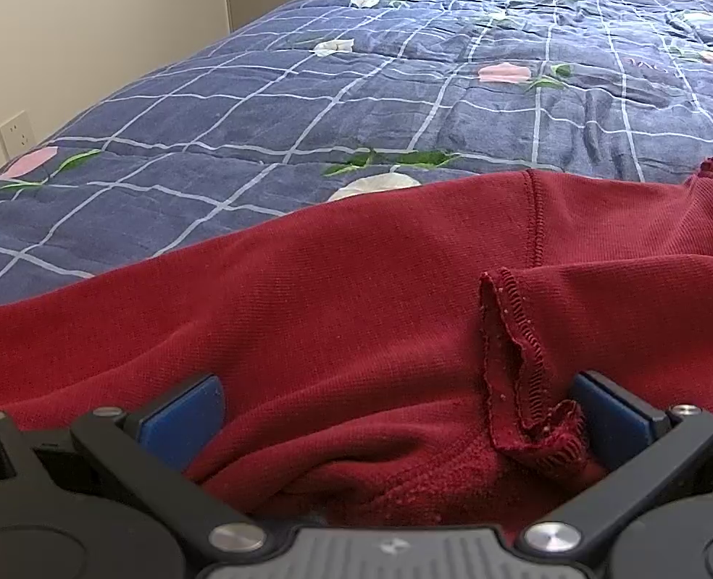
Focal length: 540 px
Identify whichever of point <444, 210> and the blue checked quilt located at <462, 76> lies farther from the camera.
blue checked quilt located at <462, 76>
I need the actual distance from the cuff located at <516, 373> to the blue checked quilt located at <462, 76>, not the on-screen one. Answer in centimeters. Number only.
29.8
What is the depth separation between point <284, 354> and point <294, 132>, the farther of the two? Answer in centimeters. Number only.
14.1
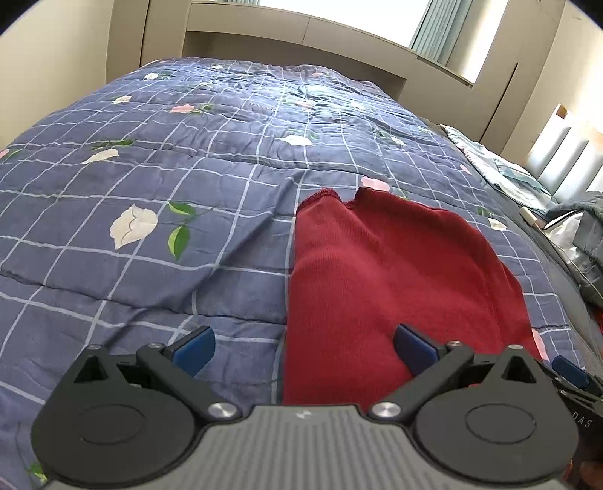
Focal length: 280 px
Identify whichever of the red garment located at <392, 271> and point <481, 97> lies farther from the camera.
point <481, 97>
I need the actual distance from the quilt located at <170, 180> to the red garment located at <392, 271>, not the on-screen one. Answer in centimeters. Number only.
23.3
What is the depth separation between point <168, 363> and the quilt located at <170, 180>, the farther of the two? Answer in centimeters. Number only.
18.1
